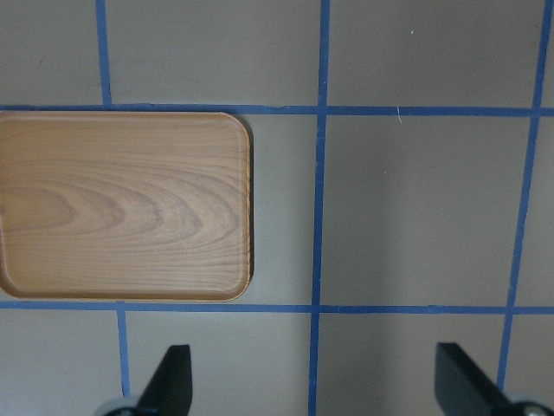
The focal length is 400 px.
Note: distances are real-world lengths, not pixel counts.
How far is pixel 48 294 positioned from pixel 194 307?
0.595 feet

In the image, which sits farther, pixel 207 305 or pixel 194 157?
pixel 207 305

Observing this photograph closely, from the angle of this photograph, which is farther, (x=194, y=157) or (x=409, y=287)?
(x=409, y=287)

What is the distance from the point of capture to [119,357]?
1.680 feet

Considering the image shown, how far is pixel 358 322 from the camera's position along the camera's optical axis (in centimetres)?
50.2

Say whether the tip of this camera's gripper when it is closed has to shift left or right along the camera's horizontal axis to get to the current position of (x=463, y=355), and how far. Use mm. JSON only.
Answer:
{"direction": "right", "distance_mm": 50}

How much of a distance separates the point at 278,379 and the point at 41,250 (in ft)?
1.095

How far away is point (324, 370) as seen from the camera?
515 millimetres

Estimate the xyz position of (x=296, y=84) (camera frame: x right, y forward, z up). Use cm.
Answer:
(1.8, 44.8, 13.7)

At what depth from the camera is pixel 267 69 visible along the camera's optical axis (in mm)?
445

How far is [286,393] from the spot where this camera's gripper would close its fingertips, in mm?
405

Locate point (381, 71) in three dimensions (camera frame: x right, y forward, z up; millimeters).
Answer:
(112, 445, 151)

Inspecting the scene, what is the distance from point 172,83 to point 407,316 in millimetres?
395

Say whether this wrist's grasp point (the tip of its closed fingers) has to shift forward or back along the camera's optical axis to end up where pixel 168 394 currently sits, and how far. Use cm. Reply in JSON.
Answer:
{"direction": "back", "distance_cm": 4.2}

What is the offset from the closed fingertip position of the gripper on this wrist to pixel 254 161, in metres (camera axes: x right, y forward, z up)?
(-0.043, 0.303, 0.111)

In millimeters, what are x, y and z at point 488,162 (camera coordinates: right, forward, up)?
(241, 463, 52)

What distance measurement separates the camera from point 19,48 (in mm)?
441

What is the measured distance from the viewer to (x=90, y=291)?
494mm

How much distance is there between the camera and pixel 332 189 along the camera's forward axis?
47.0 cm

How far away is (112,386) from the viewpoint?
520mm

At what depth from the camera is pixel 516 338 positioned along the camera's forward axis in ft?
1.655

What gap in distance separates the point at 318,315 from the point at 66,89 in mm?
397

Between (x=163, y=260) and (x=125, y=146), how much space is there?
0.462 ft

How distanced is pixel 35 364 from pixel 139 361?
0.136 m
